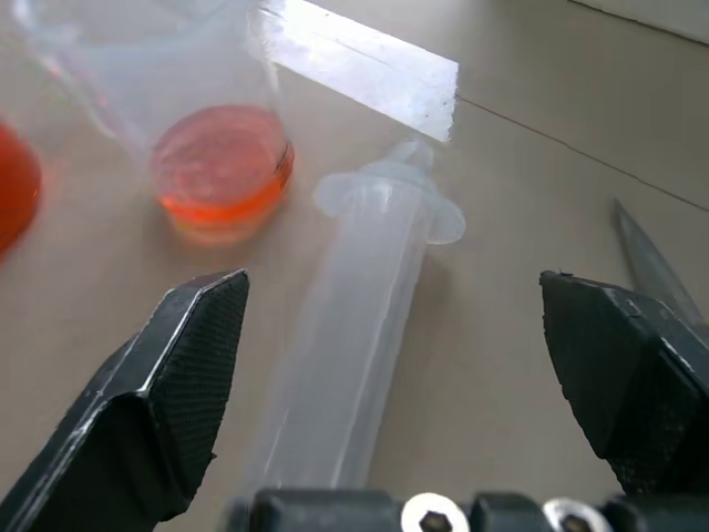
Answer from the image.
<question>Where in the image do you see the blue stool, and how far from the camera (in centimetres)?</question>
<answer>I can't spot any blue stool.</answer>
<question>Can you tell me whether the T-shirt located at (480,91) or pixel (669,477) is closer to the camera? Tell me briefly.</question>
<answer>I don't see any T-shirt in this image.</answer>
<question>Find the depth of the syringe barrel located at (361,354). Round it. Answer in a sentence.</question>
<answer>The distance between the camera and the syringe barrel located at (361,354) comes out to 15cm.</answer>
